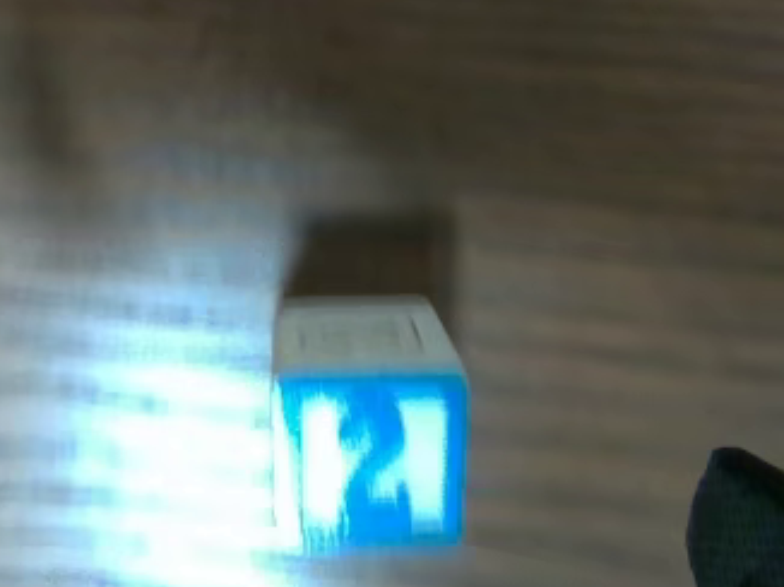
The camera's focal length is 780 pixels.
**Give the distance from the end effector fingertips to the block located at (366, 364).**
Roughly 27 millimetres.

